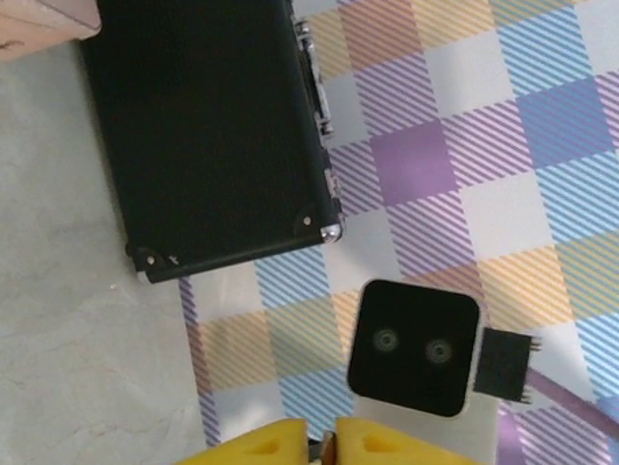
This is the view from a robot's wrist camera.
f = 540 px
Which one is less deep in the scene, the surface at x=172, y=89 or the surface at x=244, y=351? Answer: the surface at x=172, y=89
Compute the depth of the surface at x=97, y=209 in camera coordinates. I need it in centimetres. Answer: 50.5 cm
Hey, which is nearer the camera, the surface at x=566, y=92 or the surface at x=303, y=96? Answer: the surface at x=303, y=96
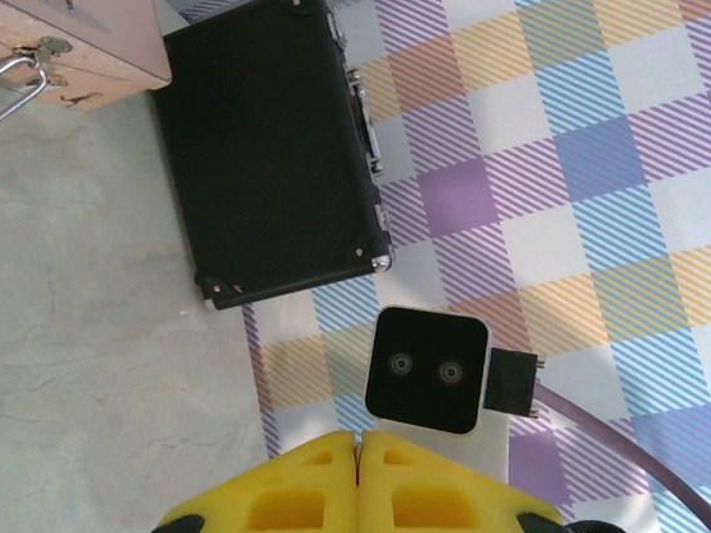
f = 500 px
Which one is less deep in the scene, the surface at x=384, y=419 or the surface at x=579, y=117? Answer: the surface at x=384, y=419
Compute the depth of the surface at x=269, y=248 in camera coordinates. I need it in centimetres. Answer: 51.4 cm
Hey, which is nearer the camera, the surface at x=407, y=323 or the surface at x=461, y=311? Answer: the surface at x=407, y=323
